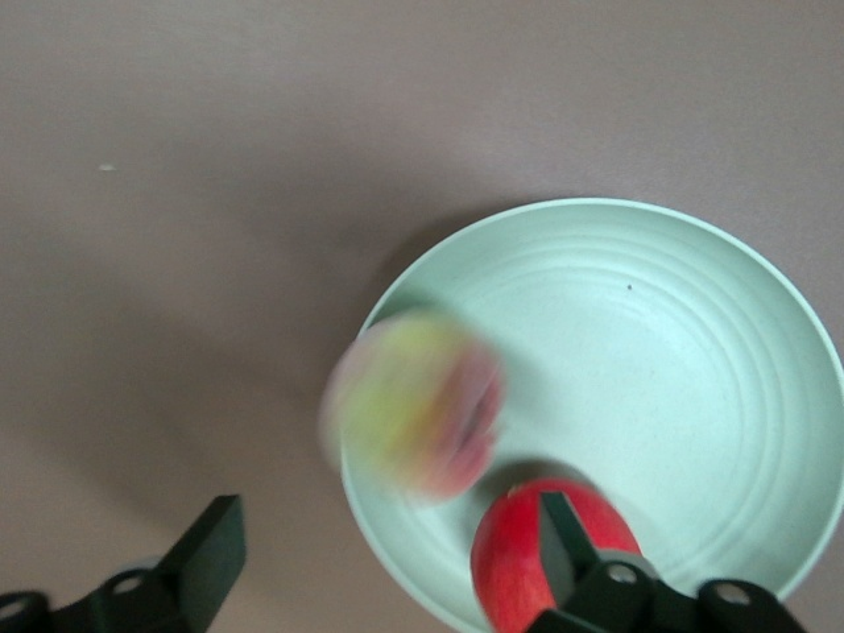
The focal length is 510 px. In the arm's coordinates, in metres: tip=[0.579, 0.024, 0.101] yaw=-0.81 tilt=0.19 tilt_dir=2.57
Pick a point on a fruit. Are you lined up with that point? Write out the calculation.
Fruit: pixel (412, 398)
Where the gripper would land: (420, 442)
Offset right in the picture ≈ -0.003 m
Offset up in the picture ≈ 0.018 m
Picture right, in the arm's axes = (cos(yaw), sin(yaw)) = (cos(-0.81), sin(-0.81)) = (0.689, -0.724)
Picture up, in the arm's axes = (-sin(yaw), cos(yaw)) = (0.724, 0.689)
Move = offset right × picture right + offset up × picture up = -0.003 × (0.689, -0.724) + 0.018 × (0.724, 0.689) = (0.011, 0.015) m
Target = tip + move = (0.579, 0.024) + (0.011, 0.015) = (0.590, 0.039) m
Distance to move = √(0.011² + 0.015²) = 0.019 m
Lined up (within 0.02 m)? 0.019 < 0.02, so yes
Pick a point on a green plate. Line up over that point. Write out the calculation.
Green plate: pixel (675, 372)
Where the gripper would land: (420, 442)
Offset right in the picture ≈ 0.111 m
Offset up in the picture ≈ 0.021 m
Picture right, in the arm's axes = (cos(yaw), sin(yaw)) = (cos(-0.81), sin(-0.81)) = (0.689, -0.724)
Picture up, in the arm's axes = (-sin(yaw), cos(yaw)) = (0.724, 0.689)
Move = offset right × picture right + offset up × picture up = 0.111 × (0.689, -0.724) + 0.021 × (0.724, 0.689) = (0.092, -0.066) m
Target = tip + move = (0.579, 0.024) + (0.092, -0.066) = (0.671, -0.042) m
Distance to move = √(0.092² + (-0.066)²) = 0.113 m
Already lined up (within 0.02 m)? 0.113 ≥ 0.02, so no
